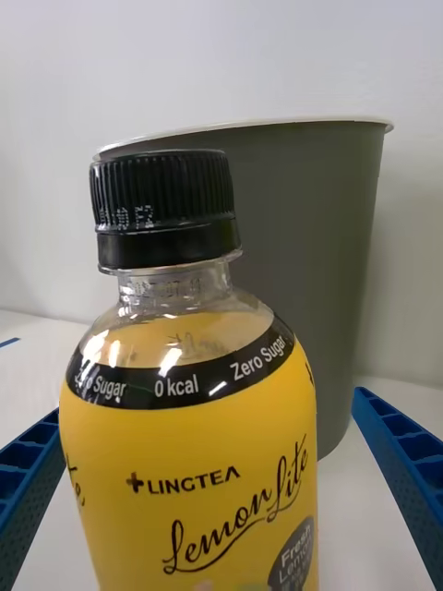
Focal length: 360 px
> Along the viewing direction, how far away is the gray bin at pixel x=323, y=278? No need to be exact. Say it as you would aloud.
Twenty-two centimetres.
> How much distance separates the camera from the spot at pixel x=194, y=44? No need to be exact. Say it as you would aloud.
Thirty-five centimetres.
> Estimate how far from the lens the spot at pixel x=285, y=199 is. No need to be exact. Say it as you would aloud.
Nineteen centimetres.
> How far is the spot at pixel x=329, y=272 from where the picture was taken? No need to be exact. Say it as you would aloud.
Twenty-two centimetres.
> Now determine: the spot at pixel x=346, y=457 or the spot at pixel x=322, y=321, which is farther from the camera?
The spot at pixel x=346, y=457.
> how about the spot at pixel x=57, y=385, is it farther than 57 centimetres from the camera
Nope.
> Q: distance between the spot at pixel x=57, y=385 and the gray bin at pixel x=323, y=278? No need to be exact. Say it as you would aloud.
Thirty-four centimetres.
